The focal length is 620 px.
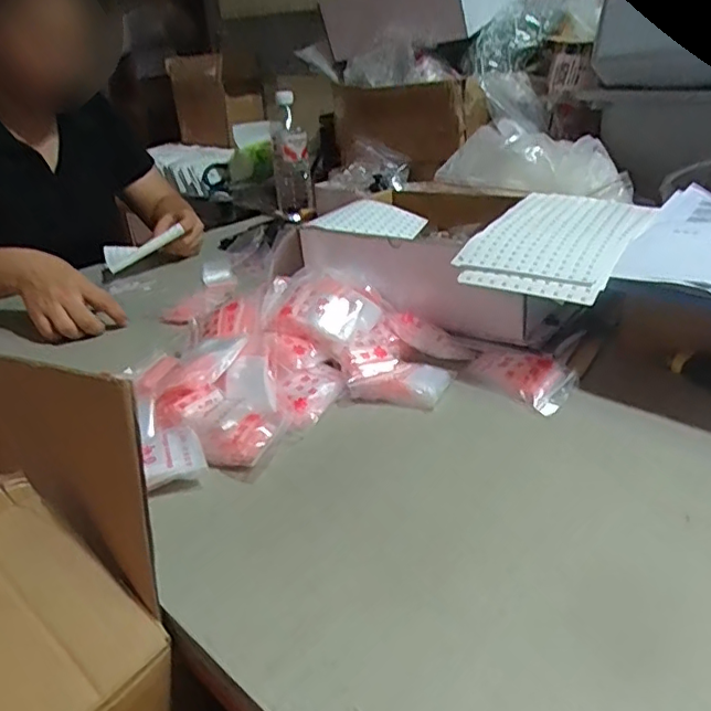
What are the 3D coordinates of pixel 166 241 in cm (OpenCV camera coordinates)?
(-28.4, -17.1, 92.6)

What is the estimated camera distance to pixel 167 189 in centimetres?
115.0

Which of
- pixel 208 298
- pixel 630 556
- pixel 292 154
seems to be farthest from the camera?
pixel 292 154

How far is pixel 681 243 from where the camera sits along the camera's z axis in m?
0.588

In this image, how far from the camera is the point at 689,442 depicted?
0.497 metres

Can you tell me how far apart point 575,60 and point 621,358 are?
50.3 cm

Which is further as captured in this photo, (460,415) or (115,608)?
(460,415)

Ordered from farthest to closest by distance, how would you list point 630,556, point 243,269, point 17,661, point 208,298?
point 243,269, point 208,298, point 630,556, point 17,661

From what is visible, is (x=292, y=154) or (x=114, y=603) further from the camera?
(x=292, y=154)

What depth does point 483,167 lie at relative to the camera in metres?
0.777

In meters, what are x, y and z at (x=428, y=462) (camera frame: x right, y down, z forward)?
(0.059, 0.085, 0.494)

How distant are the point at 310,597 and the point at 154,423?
0.765 feet

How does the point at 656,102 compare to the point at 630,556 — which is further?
the point at 656,102

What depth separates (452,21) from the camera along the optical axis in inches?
35.79

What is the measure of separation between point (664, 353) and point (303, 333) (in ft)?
1.171

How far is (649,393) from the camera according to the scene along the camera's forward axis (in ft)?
1.884

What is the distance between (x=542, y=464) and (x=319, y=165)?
0.872 m

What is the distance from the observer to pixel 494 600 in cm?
37.1

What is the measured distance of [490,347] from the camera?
651mm

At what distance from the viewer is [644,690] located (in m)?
0.323

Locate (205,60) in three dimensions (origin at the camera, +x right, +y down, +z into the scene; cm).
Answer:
(-36.8, -72.7, 152.2)

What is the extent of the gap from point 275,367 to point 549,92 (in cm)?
62.2

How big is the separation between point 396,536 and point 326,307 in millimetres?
270
